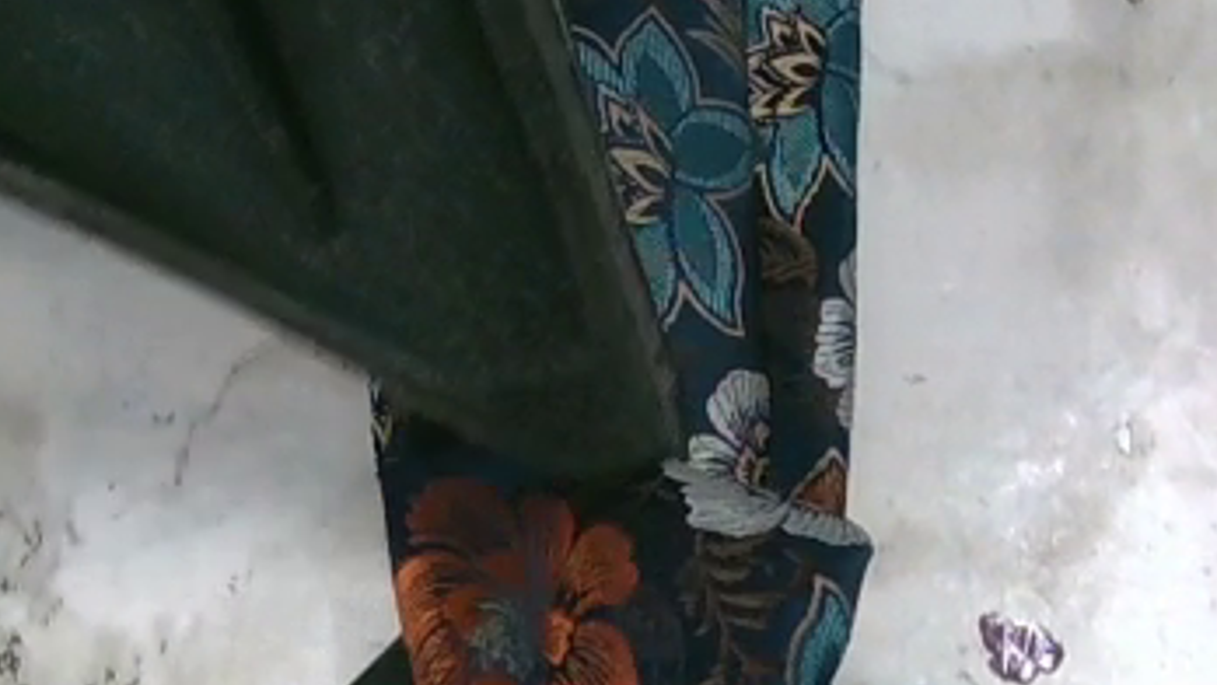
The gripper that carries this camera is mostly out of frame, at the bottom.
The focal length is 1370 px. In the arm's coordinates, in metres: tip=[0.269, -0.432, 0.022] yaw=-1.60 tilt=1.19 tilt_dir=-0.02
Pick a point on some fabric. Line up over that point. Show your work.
Fabric: at (631, 641)
Going straight down, the gripper lands at: (615, 674)
Error right in the picture ≈ 0.003 m
Error up in the picture ≈ -0.004 m
Picture right, in the arm's axes = (cos(yaw), sin(yaw)) = (cos(-1.60), sin(-1.60)) = (-0.029, -1.000)
Picture up, in the arm's axes = (-sin(yaw), cos(yaw)) = (1.000, -0.029)
Move = error right × picture right + error up × picture up = 0.003 × (-0.029, -1.000) + (-0.004) × (1.000, -0.029) = (-0.004, -0.003) m
New position = tip + move = (0.269, -0.432) + (-0.004, -0.003) = (0.265, -0.435) m
Distance to move = √((-0.004)² + (-0.003)²) = 0.005 m
Lined up before moving (within 0.02 m)? 0.005 < 0.02, so yes
